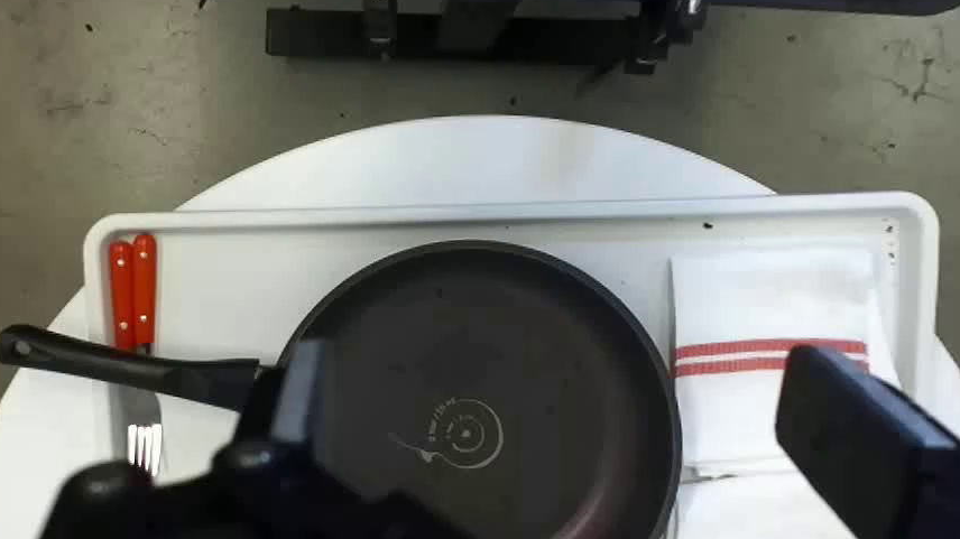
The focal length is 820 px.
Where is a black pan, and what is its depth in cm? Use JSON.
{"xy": [504, 401], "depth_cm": 66.4}
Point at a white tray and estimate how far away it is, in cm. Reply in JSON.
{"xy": [249, 261], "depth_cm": 69.1}
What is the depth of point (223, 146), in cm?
156.7
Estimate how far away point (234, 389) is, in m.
0.66
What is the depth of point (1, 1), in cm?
155.8
